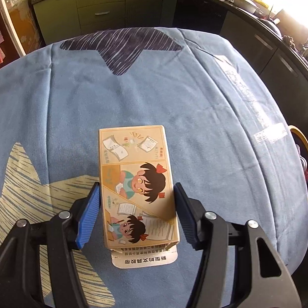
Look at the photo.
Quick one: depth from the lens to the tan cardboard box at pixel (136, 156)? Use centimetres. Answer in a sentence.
The tan cardboard box at pixel (136, 156) has a depth from the camera of 11.3 cm.

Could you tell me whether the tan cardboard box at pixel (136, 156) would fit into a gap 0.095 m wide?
yes

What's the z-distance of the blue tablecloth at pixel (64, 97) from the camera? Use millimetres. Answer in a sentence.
From the lens, the blue tablecloth at pixel (64, 97) is about 189 mm away.

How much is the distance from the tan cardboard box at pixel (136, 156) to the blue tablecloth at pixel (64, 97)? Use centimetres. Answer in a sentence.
The real-world distance between the tan cardboard box at pixel (136, 156) and the blue tablecloth at pixel (64, 97) is approximately 15.0 cm.

